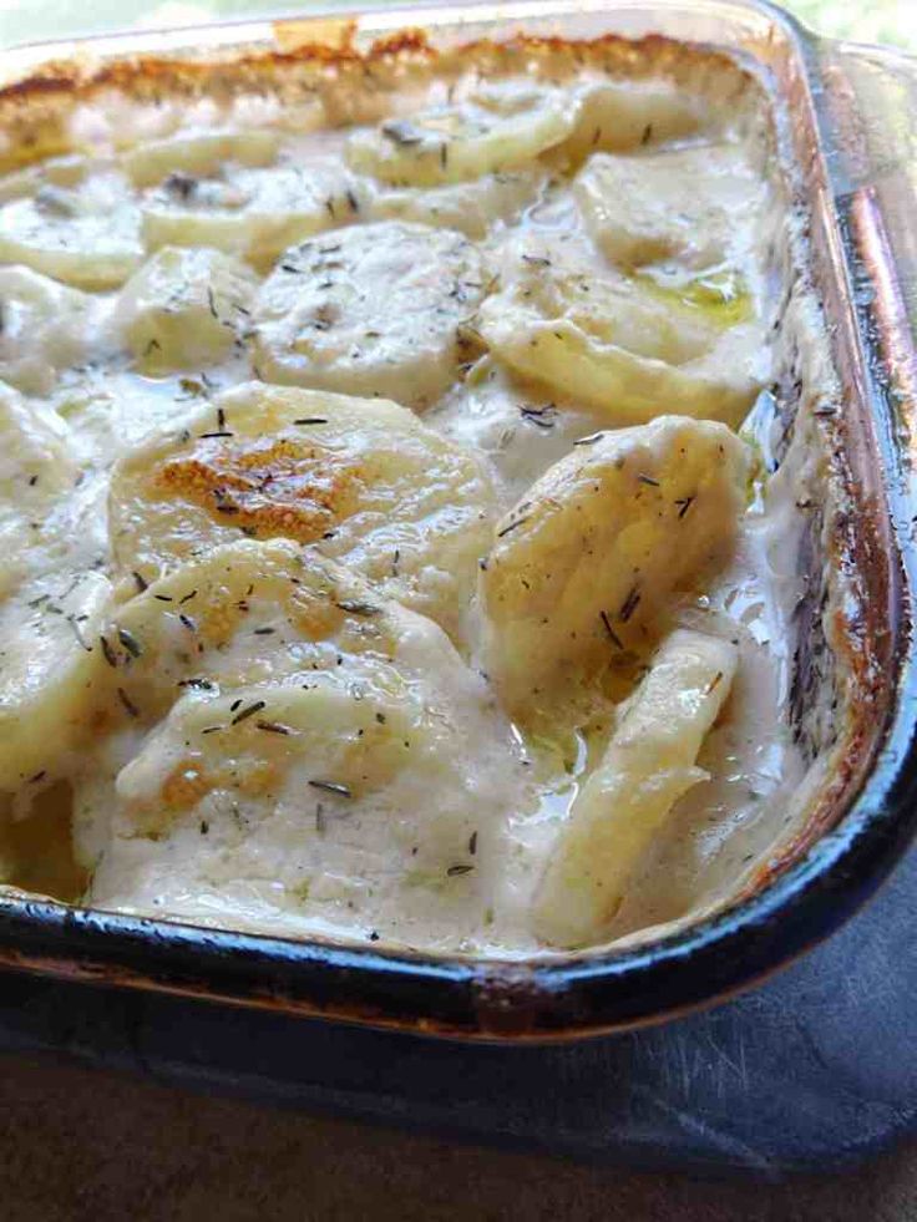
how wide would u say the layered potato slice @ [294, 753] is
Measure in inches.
about 2.1 in
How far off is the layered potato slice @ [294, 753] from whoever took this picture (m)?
about 0.282 m
